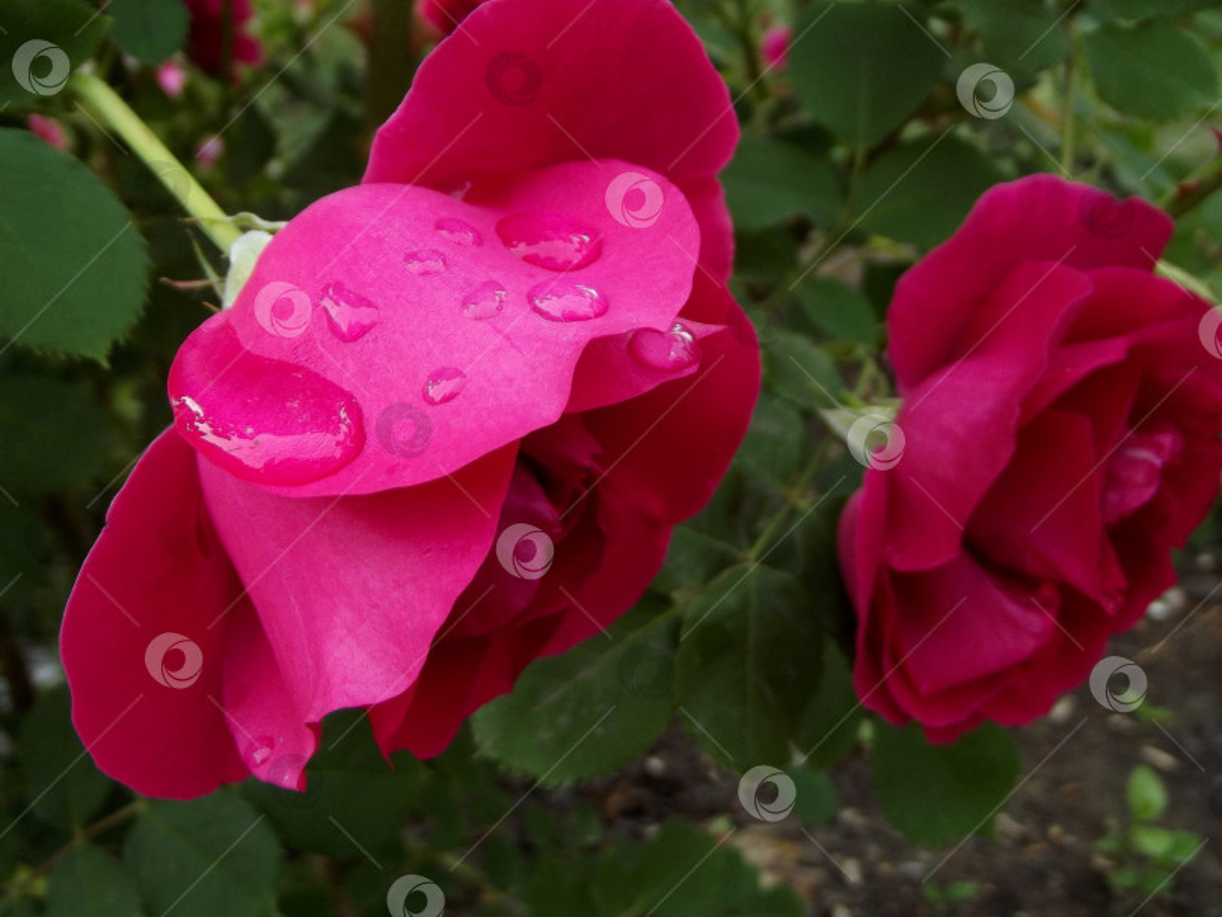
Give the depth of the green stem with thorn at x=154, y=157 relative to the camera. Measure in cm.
14.0 centimetres
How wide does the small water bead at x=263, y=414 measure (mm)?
9 millimetres
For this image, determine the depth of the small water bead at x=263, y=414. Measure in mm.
120 millimetres
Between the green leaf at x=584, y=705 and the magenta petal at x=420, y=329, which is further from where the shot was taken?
The green leaf
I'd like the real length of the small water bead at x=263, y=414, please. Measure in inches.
0.6 inches
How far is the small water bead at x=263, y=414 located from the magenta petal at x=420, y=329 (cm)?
1.4 centimetres
